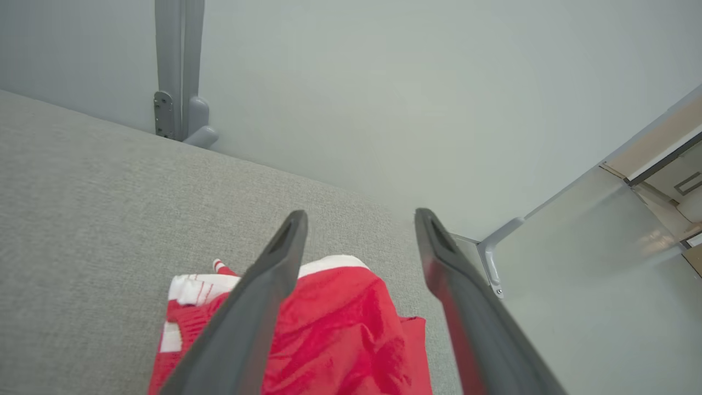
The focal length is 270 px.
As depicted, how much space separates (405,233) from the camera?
0.40 m

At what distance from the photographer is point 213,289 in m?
0.18

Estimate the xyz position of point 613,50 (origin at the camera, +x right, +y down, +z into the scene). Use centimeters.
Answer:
(55.0, -30.7, 53.2)

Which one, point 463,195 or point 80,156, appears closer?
point 80,156

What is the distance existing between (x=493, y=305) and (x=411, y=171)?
71.1 cm

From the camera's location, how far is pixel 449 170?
2.488ft

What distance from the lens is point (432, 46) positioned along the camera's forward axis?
51.8cm

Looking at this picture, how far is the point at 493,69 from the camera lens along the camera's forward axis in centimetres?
55.6

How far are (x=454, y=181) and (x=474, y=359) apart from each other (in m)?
0.79

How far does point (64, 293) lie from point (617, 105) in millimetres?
981

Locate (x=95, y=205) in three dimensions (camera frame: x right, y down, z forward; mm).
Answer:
(-218, 7, 226)

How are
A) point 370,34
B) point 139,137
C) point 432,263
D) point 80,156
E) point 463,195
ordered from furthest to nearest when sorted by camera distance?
point 463,195
point 370,34
point 139,137
point 80,156
point 432,263

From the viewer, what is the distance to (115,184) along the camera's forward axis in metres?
0.25

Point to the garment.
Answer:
(340, 339)

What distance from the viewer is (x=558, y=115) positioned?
0.64 meters

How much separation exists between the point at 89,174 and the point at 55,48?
460 millimetres

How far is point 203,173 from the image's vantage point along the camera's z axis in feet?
0.99

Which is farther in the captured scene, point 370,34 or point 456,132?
point 456,132
